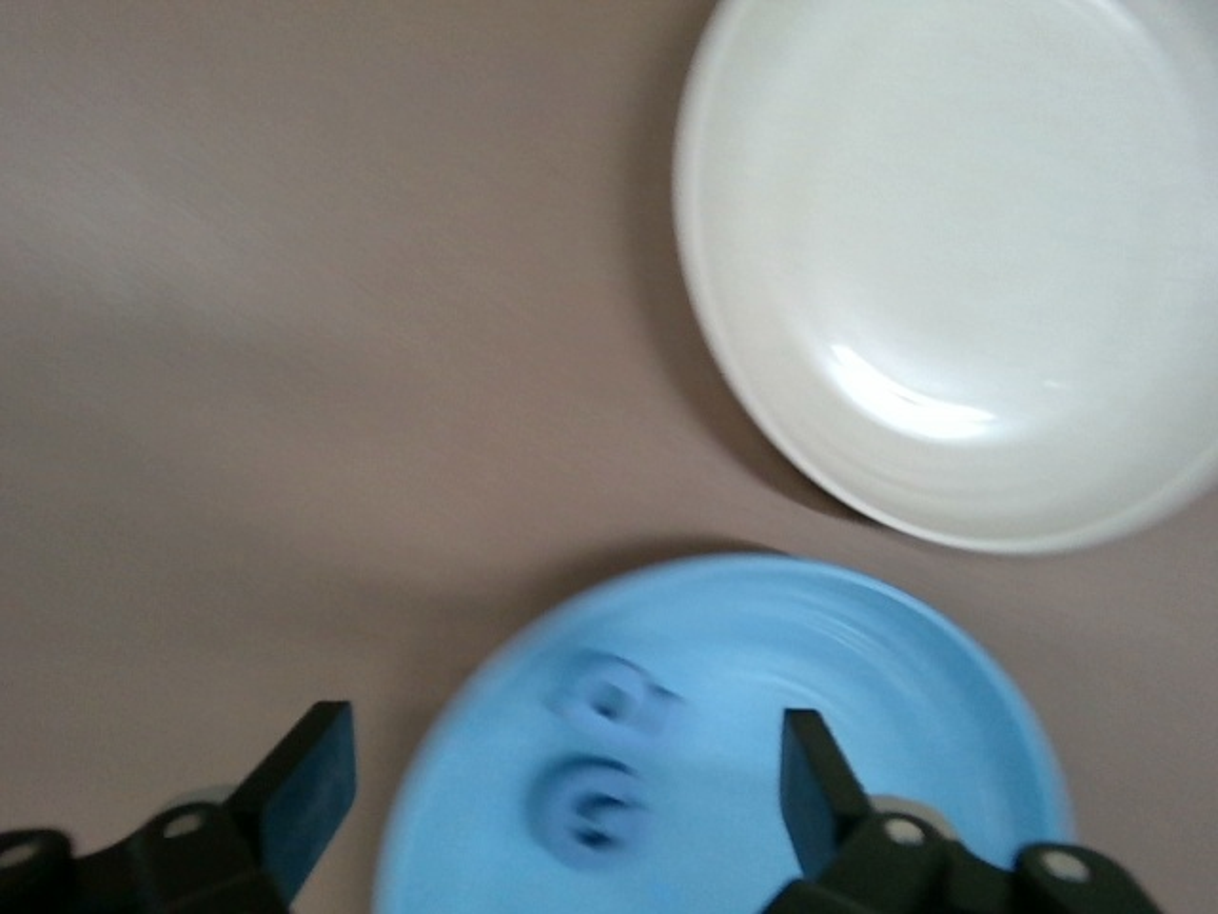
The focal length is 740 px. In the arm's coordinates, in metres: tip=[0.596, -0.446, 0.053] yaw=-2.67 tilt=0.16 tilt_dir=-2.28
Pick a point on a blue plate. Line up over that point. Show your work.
Blue plate: pixel (649, 690)
Where the gripper would land: (555, 678)
Gap right in the picture ≈ 0.028 m
Gap up in the picture ≈ -0.006 m
Picture right, in the arm's axes = (cos(yaw), sin(yaw)) = (cos(-2.67), sin(-2.67)) = (-0.891, -0.454)
Picture up, in the arm's axes = (-sin(yaw), cos(yaw)) = (0.454, -0.891)
Move = gap right · picture right + gap up · picture up = 0.028 · (-0.891, -0.454) + (-0.006) · (0.454, -0.891) = (-0.028, -0.007) m
Target = tip + move = (0.596, -0.446) + (-0.028, -0.007) = (0.568, -0.453) m
Length of the move = √((-0.028)² + (-0.007)²) = 0.029 m
Lined up to begin with (within 0.02 m)? 0.029 ≥ 0.02, so no
